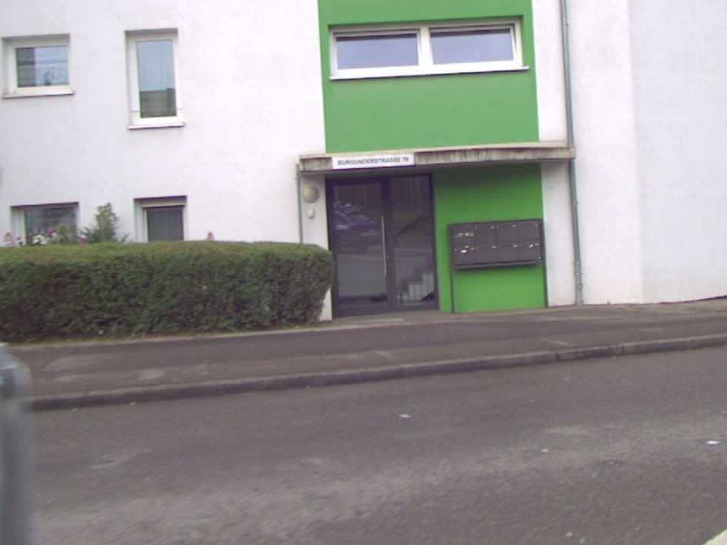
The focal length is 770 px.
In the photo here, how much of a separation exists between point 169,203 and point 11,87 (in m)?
3.34

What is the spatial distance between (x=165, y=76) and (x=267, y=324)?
16.7ft

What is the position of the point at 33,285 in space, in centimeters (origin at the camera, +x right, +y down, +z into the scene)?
(-407, 16, 933)

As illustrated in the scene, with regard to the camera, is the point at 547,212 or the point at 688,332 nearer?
the point at 688,332

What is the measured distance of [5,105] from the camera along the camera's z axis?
12488 millimetres

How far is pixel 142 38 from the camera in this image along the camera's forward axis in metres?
12.8

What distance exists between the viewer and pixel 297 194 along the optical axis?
12978 mm

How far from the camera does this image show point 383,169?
42.7 ft

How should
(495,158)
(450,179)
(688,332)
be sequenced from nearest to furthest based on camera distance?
(688,332) → (495,158) → (450,179)

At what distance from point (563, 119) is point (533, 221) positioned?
1.82m

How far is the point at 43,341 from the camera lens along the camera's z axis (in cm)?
955

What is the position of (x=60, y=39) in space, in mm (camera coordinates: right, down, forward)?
(-5224, -3848, 12697)

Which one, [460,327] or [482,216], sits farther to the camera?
[482,216]

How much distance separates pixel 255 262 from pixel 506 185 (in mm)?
5052

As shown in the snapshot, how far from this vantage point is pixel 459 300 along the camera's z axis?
1329 cm

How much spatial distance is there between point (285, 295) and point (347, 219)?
17.7 ft

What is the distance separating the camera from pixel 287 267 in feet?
34.3

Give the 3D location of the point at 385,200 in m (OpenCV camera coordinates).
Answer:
(0.39, -1.21, 13.30)

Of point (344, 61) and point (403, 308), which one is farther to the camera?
point (344, 61)

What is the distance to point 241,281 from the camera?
10.3 meters

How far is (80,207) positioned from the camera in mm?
12761

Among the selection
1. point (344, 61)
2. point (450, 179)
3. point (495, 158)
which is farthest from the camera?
point (344, 61)

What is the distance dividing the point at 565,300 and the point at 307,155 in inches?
203
